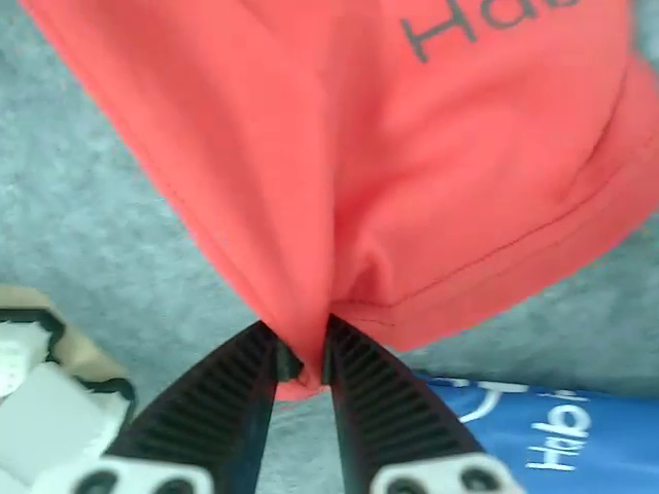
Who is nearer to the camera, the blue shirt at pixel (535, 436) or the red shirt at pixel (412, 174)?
The red shirt.
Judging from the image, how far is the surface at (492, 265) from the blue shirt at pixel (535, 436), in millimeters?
89 mm.
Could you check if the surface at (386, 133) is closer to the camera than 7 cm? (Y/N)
N.
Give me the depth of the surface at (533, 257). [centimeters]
17.7 cm.
